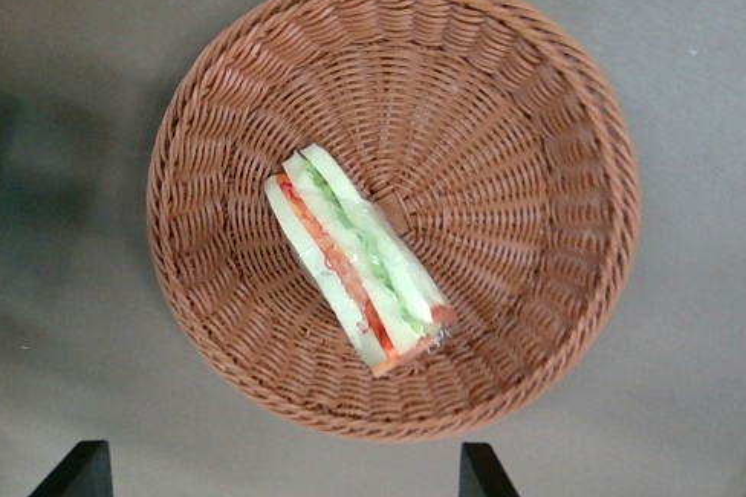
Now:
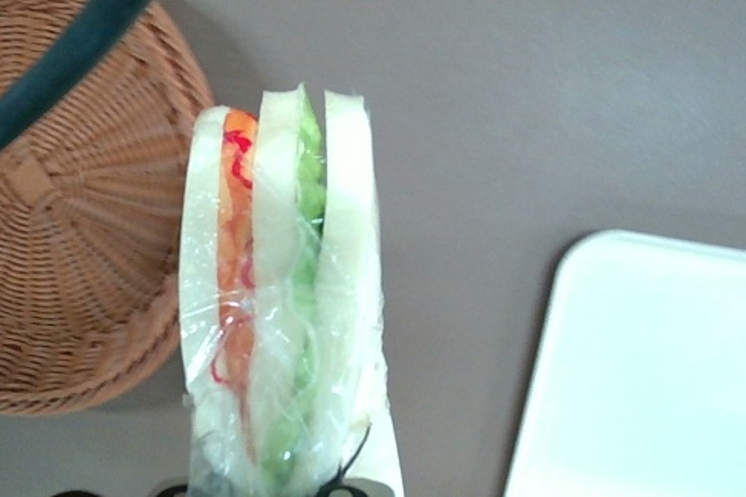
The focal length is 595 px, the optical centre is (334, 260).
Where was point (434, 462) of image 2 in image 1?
[691, 490]
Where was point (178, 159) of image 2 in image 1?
[541, 215]
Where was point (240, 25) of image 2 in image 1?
[625, 90]
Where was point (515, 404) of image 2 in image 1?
out of view
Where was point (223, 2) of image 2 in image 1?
[614, 65]
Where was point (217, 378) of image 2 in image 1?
moved
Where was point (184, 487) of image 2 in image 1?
on the gripper
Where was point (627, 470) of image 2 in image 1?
out of view
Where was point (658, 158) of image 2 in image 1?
out of view
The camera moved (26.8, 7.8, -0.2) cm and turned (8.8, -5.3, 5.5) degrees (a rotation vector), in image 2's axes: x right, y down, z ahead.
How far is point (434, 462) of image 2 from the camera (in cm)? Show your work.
Same point in image 1: (691, 490)
Lens distortion: small
Without the rotation = (691, 490) rotated by (-8.8, 5.3, -5.5) degrees = (830, 578)
Parallax in x = 830 − 434 = 396 px
Pixels from centre = 830 − 334 = 496 px
Depth = (focal length × move right − pixels from centre × move ahead) / parallax = (595 × 26.8 − 496 × (-0.2)) / 396 = (15946 − (-99.2)) / 396 = 16045.2 / 396 = 40.5 cm
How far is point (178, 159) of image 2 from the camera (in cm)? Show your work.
Same point in image 1: (541, 215)
Lens distortion: small
Without the rotation = (541, 215) rotated by (-8.8, 5.3, -5.5) degrees = (603, 283)
Parallax in x = 603 − 178 = 425 px
Pixels from centre = 603 − 334 = 269 px
Depth = (focal length × move right − pixels from centre × move ahead) / parallax = (595 × 26.8 − 269 × (-0.2)) / 425 = (15946 − (-53.8)) / 425 = 15999.8 / 425 = 37.6 cm
